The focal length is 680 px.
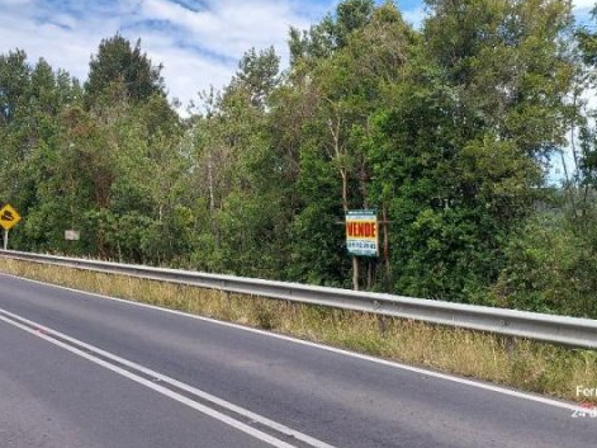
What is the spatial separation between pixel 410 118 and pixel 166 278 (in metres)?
6.54

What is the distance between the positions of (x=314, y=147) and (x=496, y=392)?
1002 centimetres

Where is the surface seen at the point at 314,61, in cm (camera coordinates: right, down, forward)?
(47, -481, 2038)

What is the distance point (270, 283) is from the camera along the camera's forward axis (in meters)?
12.3

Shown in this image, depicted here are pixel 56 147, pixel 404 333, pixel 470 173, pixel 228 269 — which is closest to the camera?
pixel 404 333

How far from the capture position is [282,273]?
1769 centimetres

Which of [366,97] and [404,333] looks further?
[366,97]

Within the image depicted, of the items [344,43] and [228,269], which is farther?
[344,43]

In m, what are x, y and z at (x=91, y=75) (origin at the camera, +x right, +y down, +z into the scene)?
(-16.73, -12.01, 54.42)

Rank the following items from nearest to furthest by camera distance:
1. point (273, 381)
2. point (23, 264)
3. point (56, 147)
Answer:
point (273, 381), point (23, 264), point (56, 147)

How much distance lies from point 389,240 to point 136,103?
3865 centimetres

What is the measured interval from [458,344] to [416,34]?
9043mm

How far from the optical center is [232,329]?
11.3 metres

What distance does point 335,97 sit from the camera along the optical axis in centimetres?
1672

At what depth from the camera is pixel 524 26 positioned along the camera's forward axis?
13.0 meters

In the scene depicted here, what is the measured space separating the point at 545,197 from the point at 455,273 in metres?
2.11

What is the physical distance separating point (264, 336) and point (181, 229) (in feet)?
43.1

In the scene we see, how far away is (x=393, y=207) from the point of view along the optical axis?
560 inches

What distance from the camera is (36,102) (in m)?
49.9

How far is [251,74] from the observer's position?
39928 millimetres

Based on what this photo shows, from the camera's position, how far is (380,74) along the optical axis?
651 inches

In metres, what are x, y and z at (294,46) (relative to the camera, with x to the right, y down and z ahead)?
(-0.22, -9.13, 35.28)
